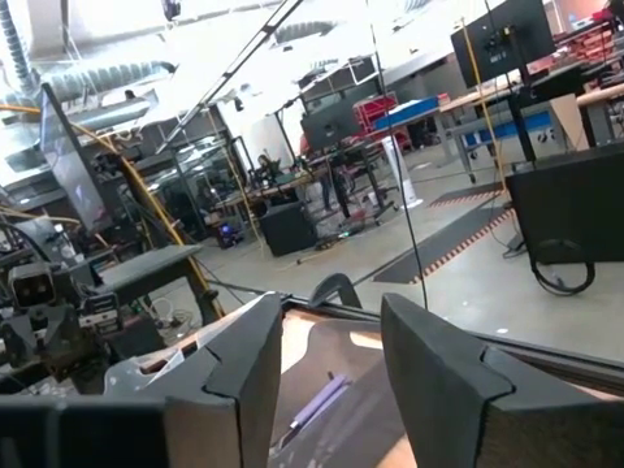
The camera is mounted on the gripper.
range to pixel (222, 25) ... 473.3 centimetres.
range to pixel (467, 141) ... 466.7 centimetres.
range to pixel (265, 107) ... 537.5 centimetres.
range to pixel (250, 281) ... 421.8 centimetres.
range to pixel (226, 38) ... 486.2 centimetres.
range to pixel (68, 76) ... 400.6 centimetres.
